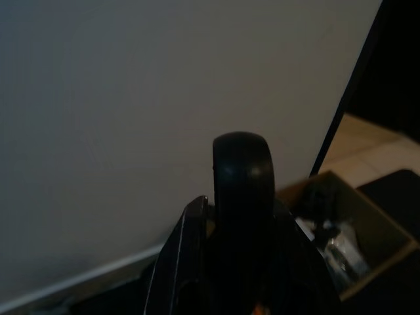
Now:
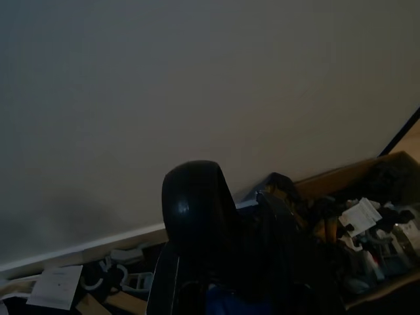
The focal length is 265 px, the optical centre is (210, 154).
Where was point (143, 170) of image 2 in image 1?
[45, 210]
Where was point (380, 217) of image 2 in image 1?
[313, 237]
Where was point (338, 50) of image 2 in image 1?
[221, 74]
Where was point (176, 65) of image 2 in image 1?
[50, 95]
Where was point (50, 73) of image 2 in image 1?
out of view
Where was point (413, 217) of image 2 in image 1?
[340, 232]
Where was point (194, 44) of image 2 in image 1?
[64, 74]
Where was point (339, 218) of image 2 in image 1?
hidden
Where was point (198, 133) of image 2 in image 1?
[98, 165]
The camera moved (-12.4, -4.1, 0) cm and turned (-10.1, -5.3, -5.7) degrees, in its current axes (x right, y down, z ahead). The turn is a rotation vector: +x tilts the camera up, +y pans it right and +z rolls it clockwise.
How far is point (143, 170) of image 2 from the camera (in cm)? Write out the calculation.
In image 1: (45, 210)
Lens distortion: small
With the camera's turn undone = (45, 210) rotated by (10.1, 5.3, 5.7) degrees = (77, 147)
Disparity in x = 77 − 143 = -66 px
Pixels from centre = 77 − 210 = -133 px
Depth = (focal length × move right − pixels from centre × move ahead) ÷ disparity = (265 × (-12.4) − (-133) × 0) ÷ (-66) = (-3286 − 0) ÷ (-66) = -3286 ÷ (-66) = 49.8 cm
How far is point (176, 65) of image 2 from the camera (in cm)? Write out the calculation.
In image 1: (50, 95)
Lens distortion: small
With the camera's turn undone = (50, 95) rotated by (10.1, 5.3, 5.7) degrees = (82, 33)
Disparity in x = 82 − 176 = -94 px
Pixels from centre = 82 − 210 = -128 px
Depth = (focal length × move right − pixels from centre × move ahead) ÷ disparity = (265 × (-12.4) − (-128) × 0) ÷ (-94) = (-3286 − 0) ÷ (-94) = -3286 ÷ (-94) = 35.0 cm
